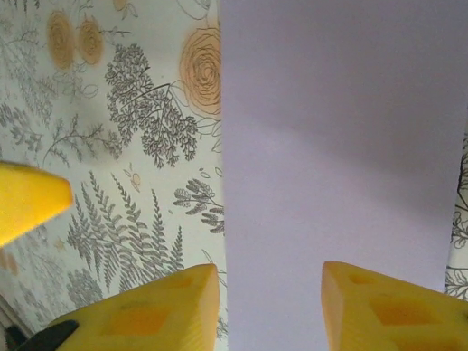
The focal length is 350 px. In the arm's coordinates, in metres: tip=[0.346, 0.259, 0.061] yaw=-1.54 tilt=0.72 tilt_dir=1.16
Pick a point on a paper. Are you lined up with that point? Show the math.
Paper: pixel (345, 128)
Where the gripper would land if it went straight down: (349, 224)
Error right in the image ≈ -0.002 m
Error up in the image ≈ 0.035 m
Image right, in the arm's axes = (cos(yaw), sin(yaw)) = (cos(-1.54), sin(-1.54)) = (0.031, -1.000)
Image up, in the arm's axes = (-sin(yaw), cos(yaw)) = (1.000, 0.031)
Move = error right × image right + error up × image up = -0.002 × (0.031, -1.000) + 0.035 × (1.000, 0.031) = (0.035, 0.003) m
Goal = tip + move = (0.346, 0.259) + (0.035, 0.003) = (0.381, 0.262) m
Length of the move = √(0.035² + 0.003²) = 0.035 m
Lined up (within 0.02 m)? 0.035 ≥ 0.02, so no
